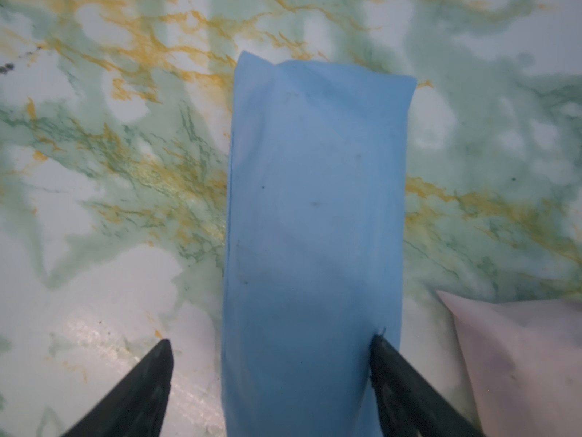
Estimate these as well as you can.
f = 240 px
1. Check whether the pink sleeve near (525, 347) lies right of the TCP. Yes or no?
Yes
